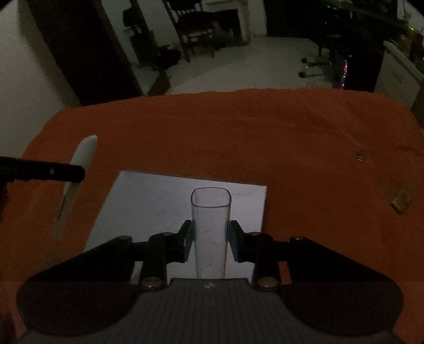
**Question:** Is it more than 700 millimetres from the camera to point (x=104, y=229)?
**Answer:** No.

**Question:** At what distance from the camera does point (x=111, y=234) appear?
**Answer:** About 390 millimetres.

**Question:** How far is point (x=384, y=205) from where the picture was taken?
**Answer:** About 365 millimetres.

**Question:** Tell me the distance from the viewpoint to point (x=144, y=327).
**Answer:** About 37 millimetres.

**Question:** What depth would a depth sensor at the camera report for point (x=139, y=302)?
**Answer:** About 46 millimetres.

**Question:** How distant is point (x=144, y=327) from point (x=111, y=234)?
**Answer:** About 422 millimetres.

**Question:** i need the depth for point (x=76, y=157)
**Answer:** About 199 millimetres.

